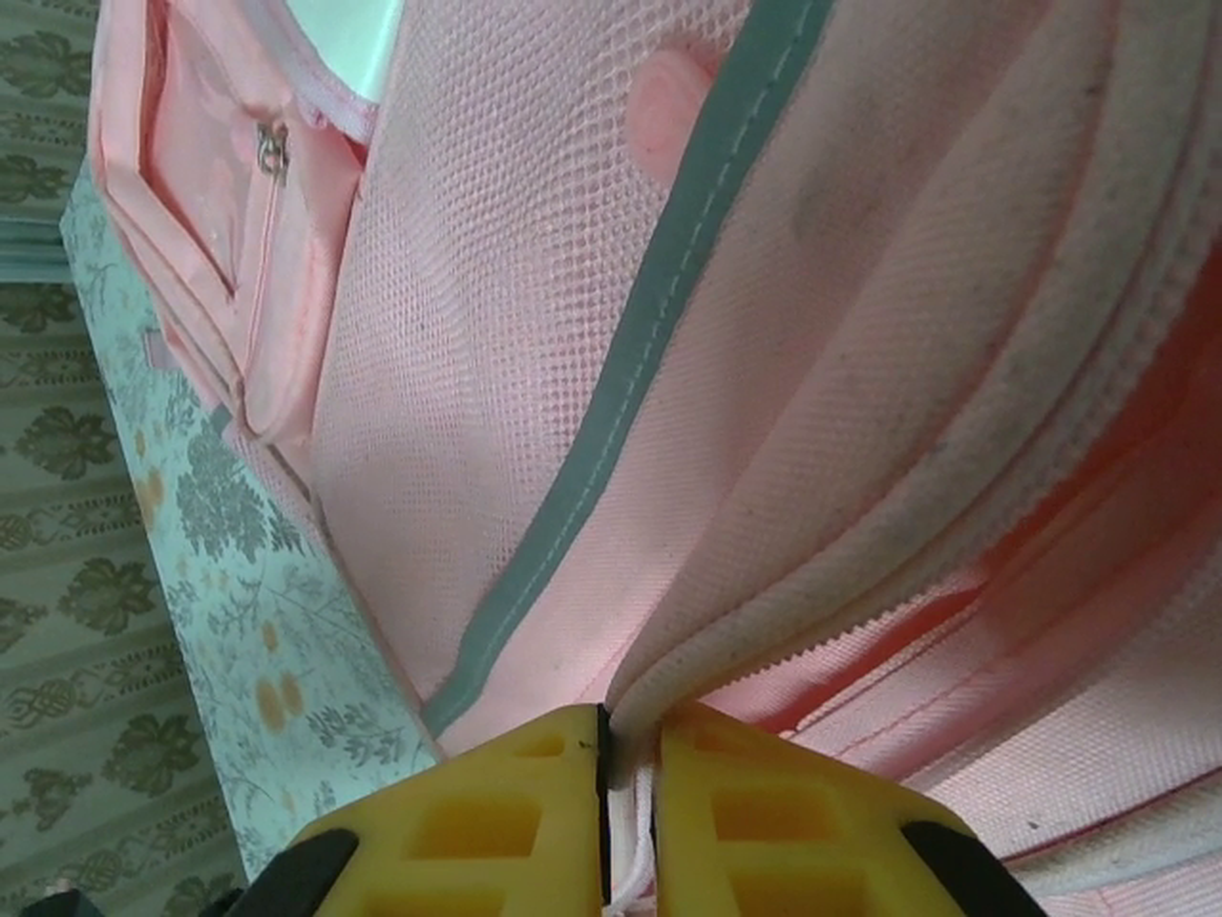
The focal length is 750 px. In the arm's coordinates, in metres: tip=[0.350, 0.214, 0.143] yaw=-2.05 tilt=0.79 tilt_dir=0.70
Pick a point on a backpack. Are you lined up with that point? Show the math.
Backpack: at (573, 383)
Going straight down, the gripper lands at: (756, 662)
Error right in the image: about -0.036 m
Error up in the image: about 0.042 m
Image right, in the arm's axes = (cos(yaw), sin(yaw)) = (cos(-2.05), sin(-2.05)) = (-0.461, -0.887)
Image up, in the arm's axes = (-sin(yaw), cos(yaw)) = (0.887, -0.461)
Move = error right * image right + error up * image up = -0.036 * (-0.461, -0.887) + 0.042 * (0.887, -0.461) = (0.054, 0.013) m
Goal = tip + move = (0.350, 0.214) + (0.054, 0.013) = (0.404, 0.227) m
Distance to move = sqrt(0.054^2 + 0.013^2) = 0.056 m
Lined up (within 0.02 m)? 0.056 >= 0.02, so no
